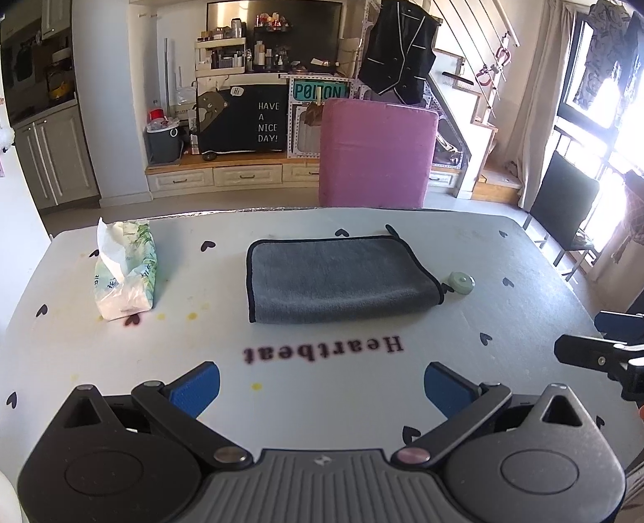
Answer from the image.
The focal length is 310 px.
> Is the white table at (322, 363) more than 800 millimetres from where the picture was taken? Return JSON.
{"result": false}
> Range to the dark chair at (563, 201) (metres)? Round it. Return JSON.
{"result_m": 1.35}
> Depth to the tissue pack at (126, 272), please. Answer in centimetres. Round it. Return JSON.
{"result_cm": 39}
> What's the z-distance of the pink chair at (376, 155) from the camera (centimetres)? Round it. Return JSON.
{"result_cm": 183}
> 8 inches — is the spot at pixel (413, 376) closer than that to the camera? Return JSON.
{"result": false}
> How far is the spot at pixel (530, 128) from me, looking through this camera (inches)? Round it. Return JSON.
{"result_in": 87}
